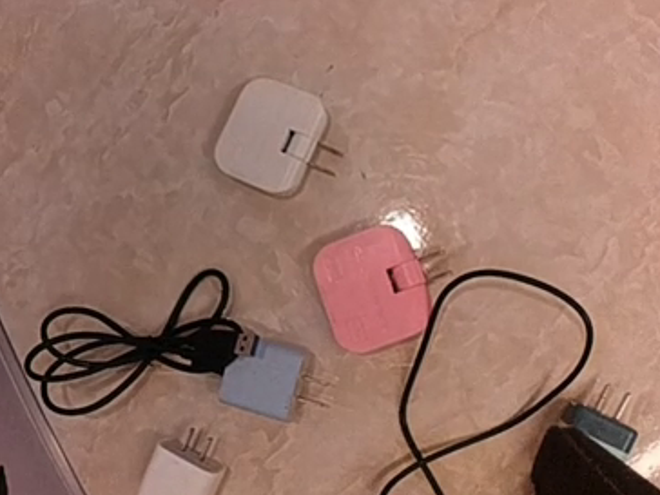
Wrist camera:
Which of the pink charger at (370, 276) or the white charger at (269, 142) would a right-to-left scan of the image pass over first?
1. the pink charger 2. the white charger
1

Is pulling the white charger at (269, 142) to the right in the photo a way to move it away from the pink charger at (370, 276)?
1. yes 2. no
2

